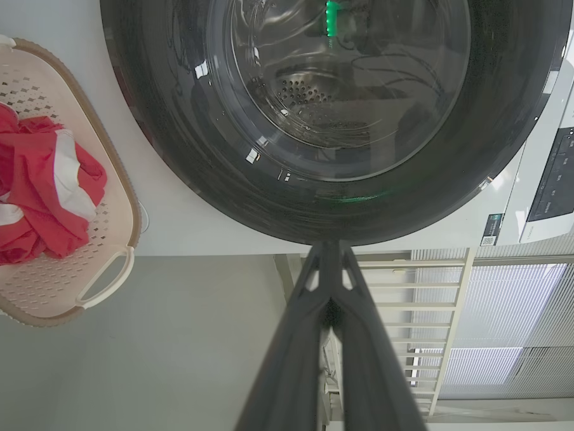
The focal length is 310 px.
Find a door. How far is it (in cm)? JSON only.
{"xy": [495, 103], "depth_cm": 35.3}
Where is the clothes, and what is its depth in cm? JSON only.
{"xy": [6, 179], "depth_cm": 32.6}
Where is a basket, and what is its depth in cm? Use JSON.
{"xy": [113, 179], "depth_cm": 45.7}
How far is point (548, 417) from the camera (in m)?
2.818
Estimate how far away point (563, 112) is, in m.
0.389
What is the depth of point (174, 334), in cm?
80.4
